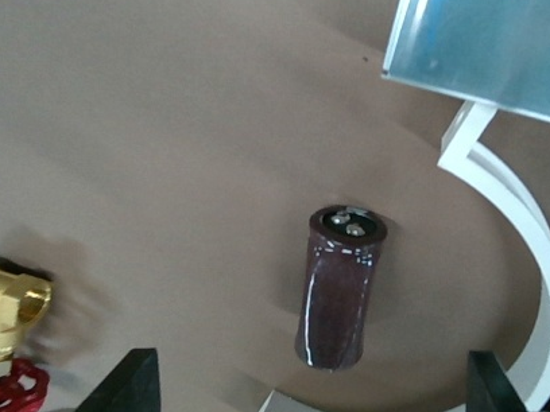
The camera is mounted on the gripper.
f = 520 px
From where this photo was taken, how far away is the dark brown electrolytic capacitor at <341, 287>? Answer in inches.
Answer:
7.7 in
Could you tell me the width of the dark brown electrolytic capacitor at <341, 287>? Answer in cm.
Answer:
2.6 cm
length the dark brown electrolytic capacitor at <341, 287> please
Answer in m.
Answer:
0.066 m
